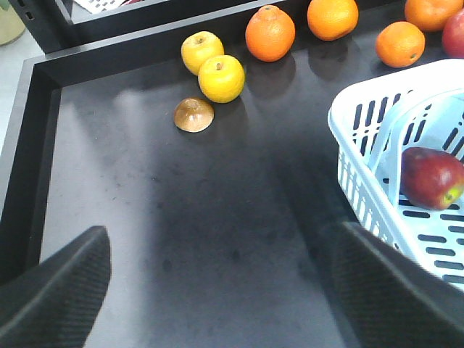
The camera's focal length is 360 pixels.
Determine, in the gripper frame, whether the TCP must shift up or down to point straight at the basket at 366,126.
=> Move down.
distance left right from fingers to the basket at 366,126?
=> Something like 19.0 centimeters right.
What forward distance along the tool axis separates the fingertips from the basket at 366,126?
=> Looks like 34.6 centimeters.
